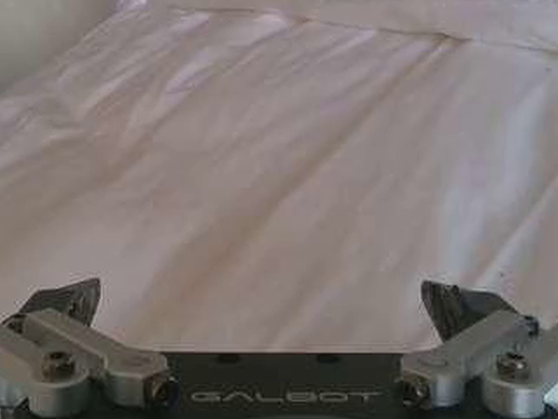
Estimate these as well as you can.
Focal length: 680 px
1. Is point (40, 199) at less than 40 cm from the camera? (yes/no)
no
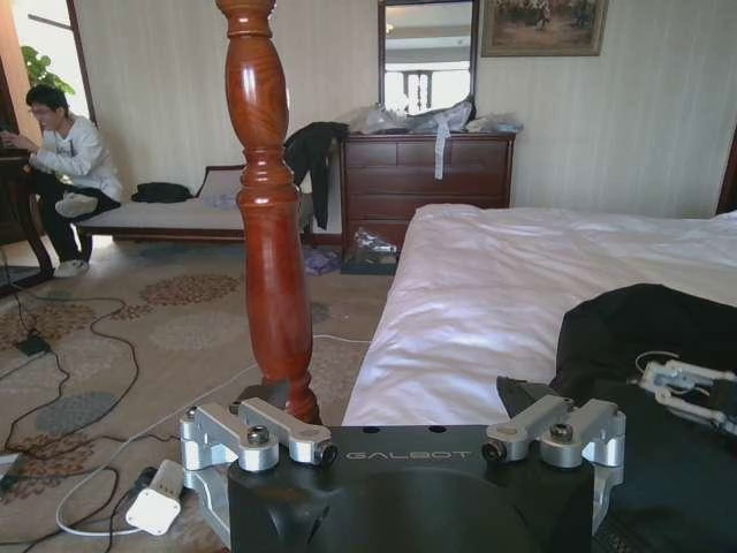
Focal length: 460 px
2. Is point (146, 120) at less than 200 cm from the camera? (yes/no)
no
